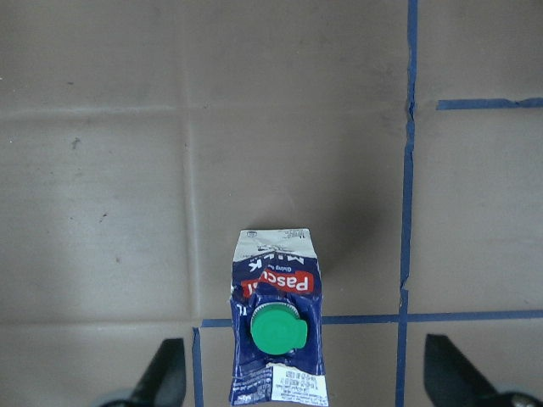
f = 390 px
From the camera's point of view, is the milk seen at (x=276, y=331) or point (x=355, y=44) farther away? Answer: Point (x=355, y=44).
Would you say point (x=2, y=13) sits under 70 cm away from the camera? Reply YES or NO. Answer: YES.
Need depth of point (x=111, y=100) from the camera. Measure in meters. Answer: 0.405 m.
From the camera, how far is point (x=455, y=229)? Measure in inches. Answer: 16.9 in.
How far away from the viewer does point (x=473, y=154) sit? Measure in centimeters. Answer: 41.4 cm.
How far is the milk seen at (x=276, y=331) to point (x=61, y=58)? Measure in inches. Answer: 13.7 in.
